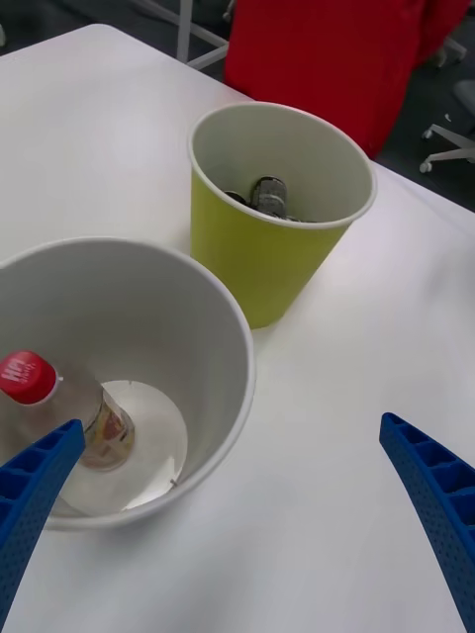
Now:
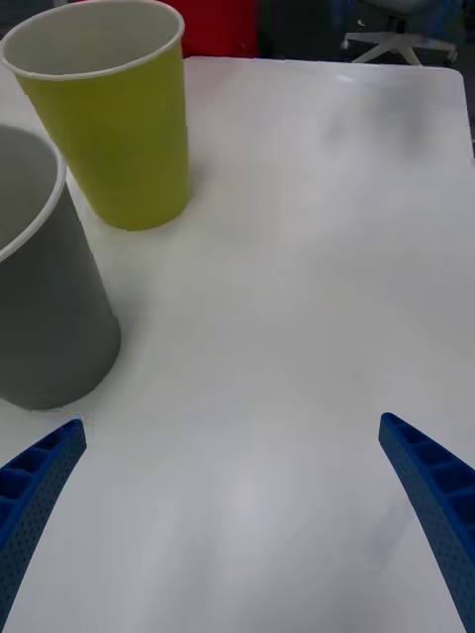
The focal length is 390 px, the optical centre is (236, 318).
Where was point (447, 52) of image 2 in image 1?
out of view
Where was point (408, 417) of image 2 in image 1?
out of view
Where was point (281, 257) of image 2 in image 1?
[361, 417]
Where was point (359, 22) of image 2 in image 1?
[446, 116]
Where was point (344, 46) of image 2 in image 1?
[427, 135]
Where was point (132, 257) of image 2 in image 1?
hidden
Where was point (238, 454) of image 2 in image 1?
out of view
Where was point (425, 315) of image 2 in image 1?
out of view
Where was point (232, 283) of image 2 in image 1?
[309, 430]
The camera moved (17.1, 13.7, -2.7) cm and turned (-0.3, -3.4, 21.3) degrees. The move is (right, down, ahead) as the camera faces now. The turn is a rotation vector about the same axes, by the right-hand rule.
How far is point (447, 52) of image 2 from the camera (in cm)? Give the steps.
In image 1: out of view, so can't triangulate
Estimated depth ≈ 236.1 cm
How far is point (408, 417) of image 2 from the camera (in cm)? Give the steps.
In image 1: out of view, so can't triangulate
Estimated depth ≈ 40.1 cm
